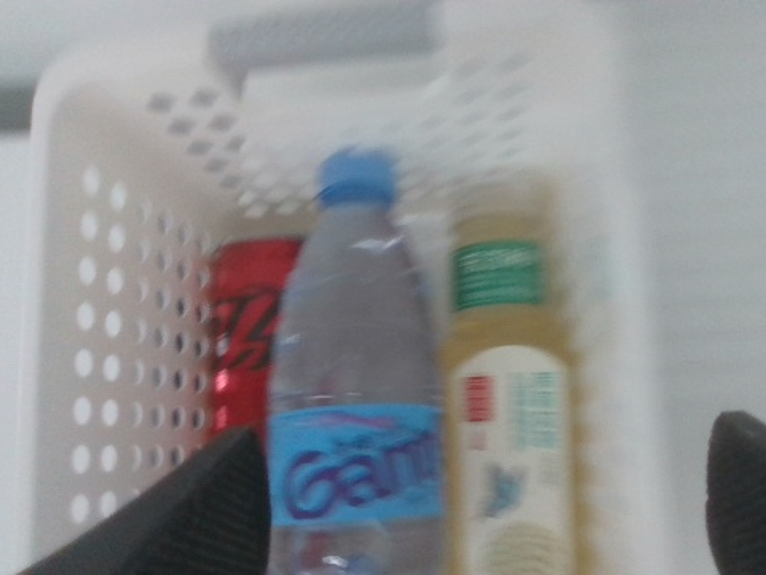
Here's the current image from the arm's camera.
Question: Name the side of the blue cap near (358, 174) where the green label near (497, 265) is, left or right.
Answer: Right.

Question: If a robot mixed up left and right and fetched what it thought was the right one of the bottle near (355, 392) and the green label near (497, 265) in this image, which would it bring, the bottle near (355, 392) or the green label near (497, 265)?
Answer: The bottle.

